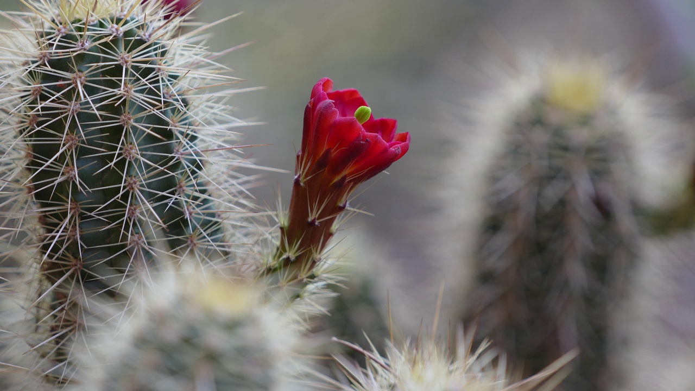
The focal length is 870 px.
**Estimate how far the red flower tube @ <334, 166> lies from the out-of-focus cactus @ <442, 369> in the physical scene.**
69 millimetres.

